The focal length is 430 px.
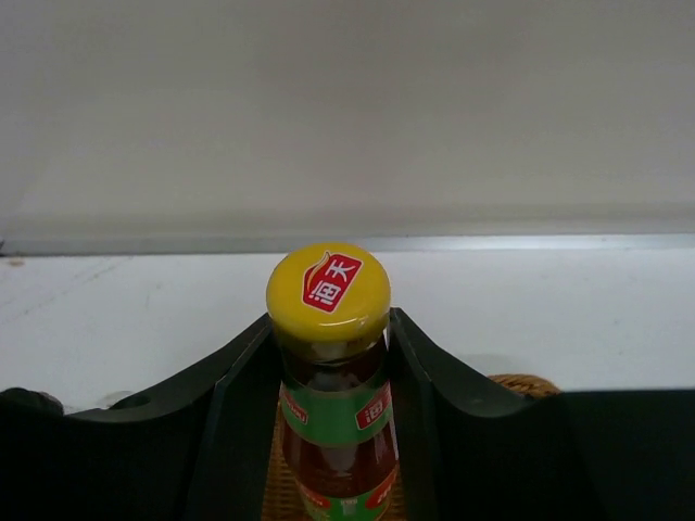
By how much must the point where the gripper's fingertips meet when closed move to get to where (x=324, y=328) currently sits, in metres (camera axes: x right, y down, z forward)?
(-0.001, -0.003, -0.041)

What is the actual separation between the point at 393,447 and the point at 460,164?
329 mm

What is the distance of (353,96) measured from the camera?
1.184ft

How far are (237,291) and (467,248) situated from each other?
0.279 metres

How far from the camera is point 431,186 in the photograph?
456 millimetres

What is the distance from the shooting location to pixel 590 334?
424 mm

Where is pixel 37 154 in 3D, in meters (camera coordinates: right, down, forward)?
(-0.343, -0.121, 0.464)

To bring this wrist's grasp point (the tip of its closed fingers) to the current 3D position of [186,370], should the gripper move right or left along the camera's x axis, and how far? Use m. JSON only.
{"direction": "left", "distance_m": 0.031}

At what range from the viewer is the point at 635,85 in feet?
1.073

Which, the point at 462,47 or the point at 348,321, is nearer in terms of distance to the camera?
the point at 348,321

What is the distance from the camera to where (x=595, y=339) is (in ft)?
1.381

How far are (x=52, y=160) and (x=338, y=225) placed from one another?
0.332 meters

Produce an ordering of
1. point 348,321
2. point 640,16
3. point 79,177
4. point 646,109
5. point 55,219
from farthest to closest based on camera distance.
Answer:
point 55,219
point 79,177
point 646,109
point 640,16
point 348,321

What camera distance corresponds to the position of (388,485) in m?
0.160

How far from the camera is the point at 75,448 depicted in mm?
42

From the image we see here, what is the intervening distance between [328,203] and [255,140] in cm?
11.8

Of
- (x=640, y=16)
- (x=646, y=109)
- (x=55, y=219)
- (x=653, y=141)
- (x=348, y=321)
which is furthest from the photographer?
(x=55, y=219)

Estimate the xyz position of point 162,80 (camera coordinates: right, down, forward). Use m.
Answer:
(-0.161, -0.158, 0.364)

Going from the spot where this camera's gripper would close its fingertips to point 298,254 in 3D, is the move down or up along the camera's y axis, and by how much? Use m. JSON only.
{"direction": "up", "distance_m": 0.022}

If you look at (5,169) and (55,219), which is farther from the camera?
(55,219)

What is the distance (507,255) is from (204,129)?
0.349 metres

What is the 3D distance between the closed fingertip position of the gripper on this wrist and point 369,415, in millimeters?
34

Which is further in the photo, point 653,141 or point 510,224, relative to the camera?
point 510,224

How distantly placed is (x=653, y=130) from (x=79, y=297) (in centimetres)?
66.2

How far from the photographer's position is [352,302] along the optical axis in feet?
0.370

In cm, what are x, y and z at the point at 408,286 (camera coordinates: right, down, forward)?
(6.7, 2.4, 48.4)

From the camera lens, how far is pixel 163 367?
481mm
